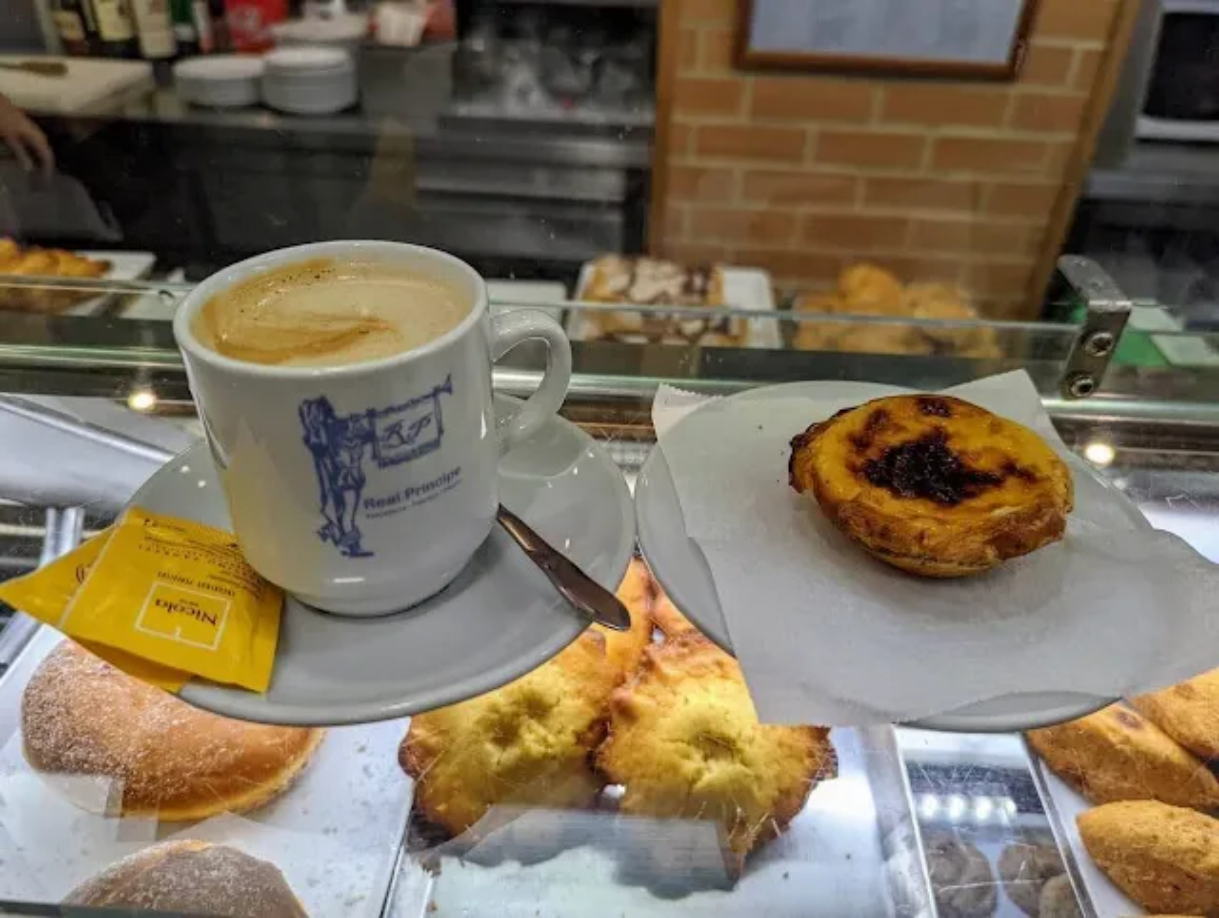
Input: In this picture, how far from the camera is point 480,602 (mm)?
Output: 394 millimeters
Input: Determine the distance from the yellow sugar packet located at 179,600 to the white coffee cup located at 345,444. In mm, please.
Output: 66 millimeters
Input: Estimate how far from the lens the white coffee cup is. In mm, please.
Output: 354 millimeters
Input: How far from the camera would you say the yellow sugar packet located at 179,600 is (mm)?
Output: 370 millimeters
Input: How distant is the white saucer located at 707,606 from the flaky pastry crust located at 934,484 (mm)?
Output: 75 millimeters
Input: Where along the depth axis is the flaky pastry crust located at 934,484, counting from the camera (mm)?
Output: 397 millimeters
